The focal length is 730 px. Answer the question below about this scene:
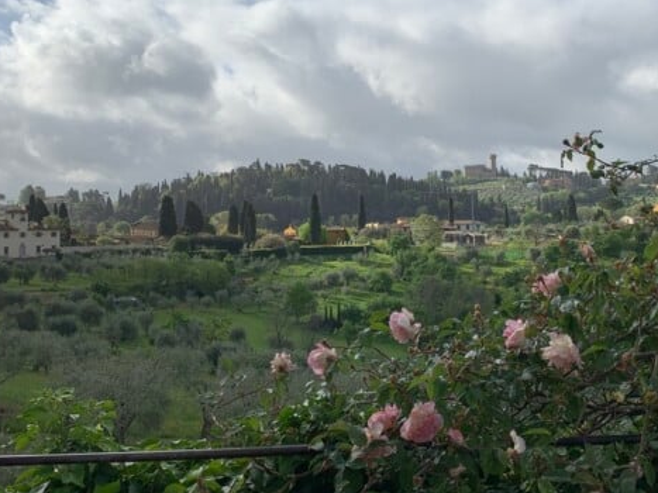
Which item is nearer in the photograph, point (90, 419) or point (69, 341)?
point (90, 419)

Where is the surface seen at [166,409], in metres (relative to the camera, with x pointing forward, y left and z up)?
(15.80, 3.30, -3.35)

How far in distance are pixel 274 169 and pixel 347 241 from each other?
23.2 m

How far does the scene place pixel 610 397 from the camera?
203 cm

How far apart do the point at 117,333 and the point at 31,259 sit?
14236 millimetres

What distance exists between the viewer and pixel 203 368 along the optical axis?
18.4 metres

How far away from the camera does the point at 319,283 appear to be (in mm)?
34704

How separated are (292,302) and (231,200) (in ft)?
97.1

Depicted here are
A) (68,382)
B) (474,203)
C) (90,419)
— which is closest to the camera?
(90,419)

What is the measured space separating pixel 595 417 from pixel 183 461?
121 centimetres

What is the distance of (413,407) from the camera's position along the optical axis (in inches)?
72.8

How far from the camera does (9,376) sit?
19719 mm

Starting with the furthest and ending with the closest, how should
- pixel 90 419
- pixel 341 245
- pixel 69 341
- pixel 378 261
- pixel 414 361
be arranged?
pixel 341 245, pixel 378 261, pixel 69 341, pixel 90 419, pixel 414 361

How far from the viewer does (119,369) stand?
17331mm

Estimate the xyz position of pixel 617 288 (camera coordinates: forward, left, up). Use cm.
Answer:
(204, -84, -12)

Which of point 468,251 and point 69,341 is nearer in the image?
point 69,341

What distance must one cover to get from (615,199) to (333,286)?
31257mm

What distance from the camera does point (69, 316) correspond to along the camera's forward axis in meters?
27.3

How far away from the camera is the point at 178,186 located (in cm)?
6671

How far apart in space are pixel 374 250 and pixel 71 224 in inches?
729

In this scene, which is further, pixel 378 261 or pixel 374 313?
pixel 378 261

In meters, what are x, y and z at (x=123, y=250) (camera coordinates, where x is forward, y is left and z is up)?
(41.89, 11.25, -0.13)

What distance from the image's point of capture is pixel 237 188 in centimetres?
6366
